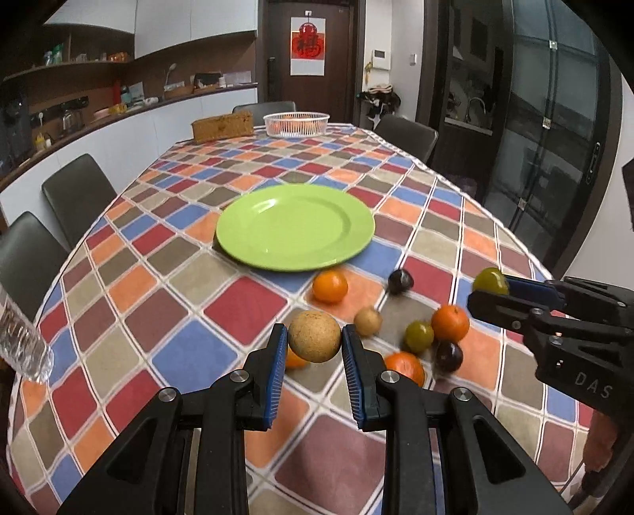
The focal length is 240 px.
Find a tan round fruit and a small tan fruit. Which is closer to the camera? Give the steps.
Tan round fruit: pixel (314, 337), depth: about 11.2 cm
Small tan fruit: pixel (367, 320), depth: about 20.6 cm
Depths: 11.2 < 20.6
Closer to the camera: tan round fruit
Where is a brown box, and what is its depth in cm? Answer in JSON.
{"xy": [223, 126], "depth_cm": 80.5}
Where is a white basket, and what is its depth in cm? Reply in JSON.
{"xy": [296, 123], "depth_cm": 76.6}
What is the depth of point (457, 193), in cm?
48.8
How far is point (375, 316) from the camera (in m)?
0.208
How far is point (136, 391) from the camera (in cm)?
15.9
